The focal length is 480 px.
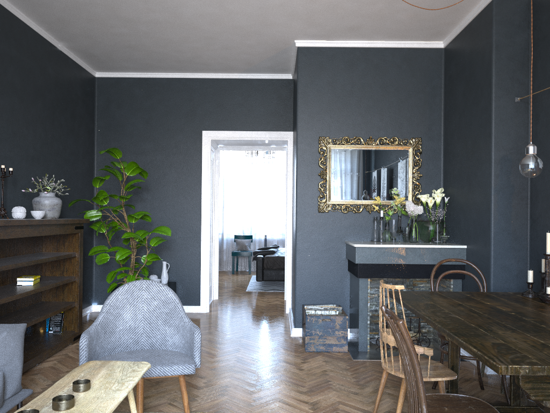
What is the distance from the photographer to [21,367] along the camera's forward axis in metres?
2.61

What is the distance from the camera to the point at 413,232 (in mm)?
4533

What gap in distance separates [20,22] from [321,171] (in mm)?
3074

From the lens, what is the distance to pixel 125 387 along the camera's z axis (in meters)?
1.84

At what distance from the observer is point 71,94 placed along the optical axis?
531 centimetres

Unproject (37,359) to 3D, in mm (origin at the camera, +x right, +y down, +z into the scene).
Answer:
(-1880, 1151, 3775)

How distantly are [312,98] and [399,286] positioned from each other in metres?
2.81

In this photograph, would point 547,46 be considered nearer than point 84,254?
Yes

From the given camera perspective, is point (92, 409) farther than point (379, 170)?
No

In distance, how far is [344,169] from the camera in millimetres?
4839

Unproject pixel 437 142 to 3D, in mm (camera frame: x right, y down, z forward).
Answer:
(1658, -733, 4861)

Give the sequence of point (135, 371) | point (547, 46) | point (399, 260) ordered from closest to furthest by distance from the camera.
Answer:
point (135, 371) < point (547, 46) < point (399, 260)

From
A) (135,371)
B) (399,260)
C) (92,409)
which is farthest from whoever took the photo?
(399,260)

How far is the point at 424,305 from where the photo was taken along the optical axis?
267 cm

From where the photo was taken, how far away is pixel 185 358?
2.67m

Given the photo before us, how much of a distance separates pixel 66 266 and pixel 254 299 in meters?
2.98

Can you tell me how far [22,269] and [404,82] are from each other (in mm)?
4069

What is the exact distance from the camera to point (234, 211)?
10517 mm

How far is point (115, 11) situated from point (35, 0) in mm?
632

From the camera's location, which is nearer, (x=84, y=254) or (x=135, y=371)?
(x=135, y=371)

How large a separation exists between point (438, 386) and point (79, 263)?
3334mm

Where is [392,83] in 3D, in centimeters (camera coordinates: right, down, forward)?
(120, -134, 486)

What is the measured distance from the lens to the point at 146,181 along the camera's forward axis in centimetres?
601
